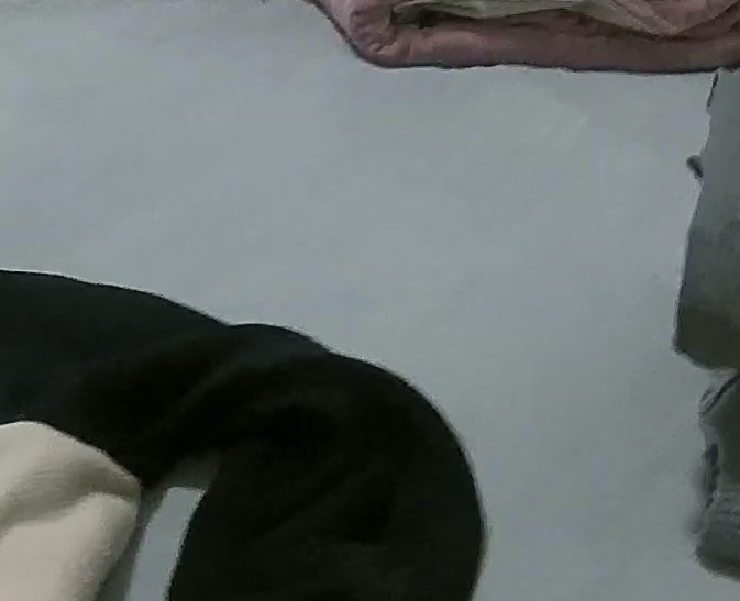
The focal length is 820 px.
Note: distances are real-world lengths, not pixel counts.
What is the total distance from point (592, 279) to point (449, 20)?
437mm

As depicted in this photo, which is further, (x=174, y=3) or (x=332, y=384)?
(x=174, y=3)

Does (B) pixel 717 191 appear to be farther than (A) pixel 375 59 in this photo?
No

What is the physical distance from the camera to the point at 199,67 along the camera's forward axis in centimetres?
70.7

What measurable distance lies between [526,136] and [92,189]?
28.6 centimetres

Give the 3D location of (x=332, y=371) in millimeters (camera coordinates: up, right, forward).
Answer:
(-20, -11, 230)

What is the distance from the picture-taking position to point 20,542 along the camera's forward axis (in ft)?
0.658

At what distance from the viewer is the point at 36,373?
0.268 metres

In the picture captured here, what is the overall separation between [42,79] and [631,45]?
554 millimetres

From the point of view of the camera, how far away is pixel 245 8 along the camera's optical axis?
994mm

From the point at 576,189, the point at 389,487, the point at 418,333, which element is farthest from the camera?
the point at 576,189

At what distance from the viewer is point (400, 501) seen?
194 mm

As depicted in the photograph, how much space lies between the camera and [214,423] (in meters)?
0.239

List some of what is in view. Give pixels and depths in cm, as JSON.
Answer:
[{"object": "grey bed", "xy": [362, 196], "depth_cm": 44.6}]

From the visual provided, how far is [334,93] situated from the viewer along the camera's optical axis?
2.057 ft

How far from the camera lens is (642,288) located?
0.363m

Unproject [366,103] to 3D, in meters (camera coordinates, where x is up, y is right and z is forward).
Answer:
(0.149, -0.002, 0.607)

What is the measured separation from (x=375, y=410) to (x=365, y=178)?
0.895 ft
